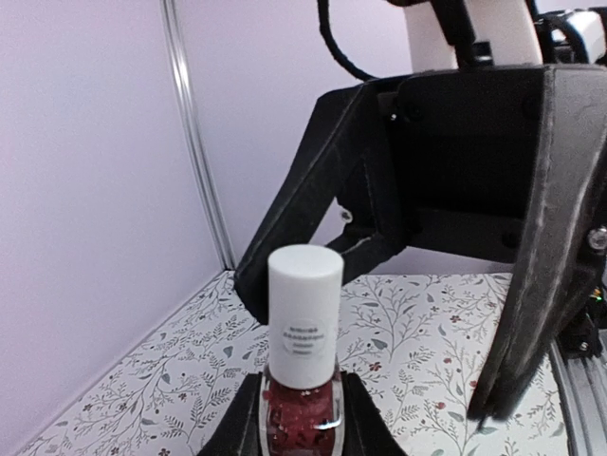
Operator: What gripper opening do I need for the white cap at pixel <306, 273>?
Robot: 14 mm or so.
